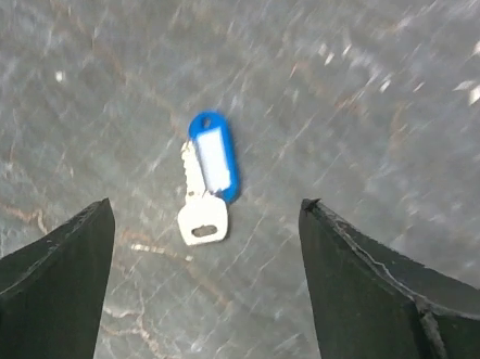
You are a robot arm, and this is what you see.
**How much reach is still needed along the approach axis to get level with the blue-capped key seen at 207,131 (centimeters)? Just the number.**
8.1

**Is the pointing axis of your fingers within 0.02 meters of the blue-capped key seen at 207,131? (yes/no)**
No

